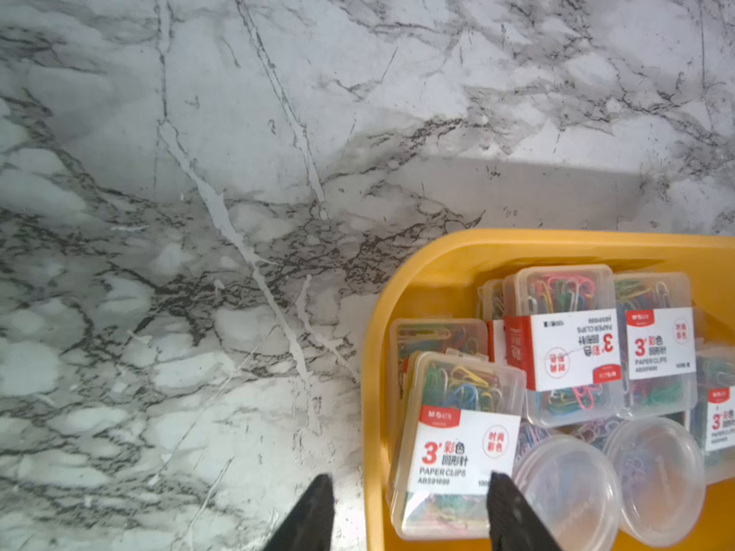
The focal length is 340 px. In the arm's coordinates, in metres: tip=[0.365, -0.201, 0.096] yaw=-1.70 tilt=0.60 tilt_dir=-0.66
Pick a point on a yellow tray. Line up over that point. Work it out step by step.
Yellow tray: at (734, 541)
Where the gripper would land: (386, 459)
Gap right in the picture ≈ 0.197 m
Gap up in the picture ≈ -0.069 m
Picture right, in the arm's axes = (cos(yaw), sin(yaw)) = (cos(-1.70), sin(-1.70)) = (-0.129, -0.992)
Picture up, in the arm's axes = (-sin(yaw), cos(yaw)) = (0.992, -0.129)
Move = gap right * picture right + gap up * picture up = 0.197 * (-0.129, -0.992) + (-0.069) * (0.992, -0.129) = (-0.094, -0.187) m
Goal = tip + move = (0.365, -0.201) + (-0.094, -0.187) = (0.271, -0.388) m
Length of the move = sqrt((-0.094)^2 + (-0.187)^2) = 0.209 m
Lined up before the move (within 0.02 m)? 0.209 >= 0.02, so no
